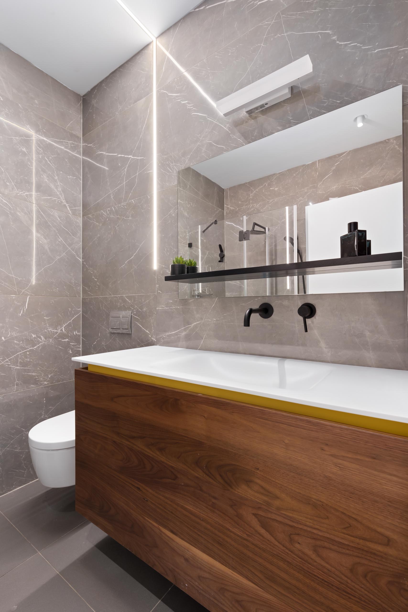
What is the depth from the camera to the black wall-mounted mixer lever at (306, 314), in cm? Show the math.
Opposite edges: (298, 307), (307, 331)
Physical size across the line of sight ≈ 9.6 cm
Apparent size = sqrt((307 - 298)^2 + (331 - 307)^2) = 26 px
Focal length ≈ 300 px
Distance = focal length * physical size / apparent size = 300 * 9.6 / 26 = 110.8 cm
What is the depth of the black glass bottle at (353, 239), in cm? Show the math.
Opposite edges: (353, 221), (353, 257)
Physical size across the line of sight ≈ 12.1 cm
Apparent size = 257 - 221 = 36 px
Distance = focal length * physical size / apparent size = 300 * 12.1 / 36 = 100.8 cm
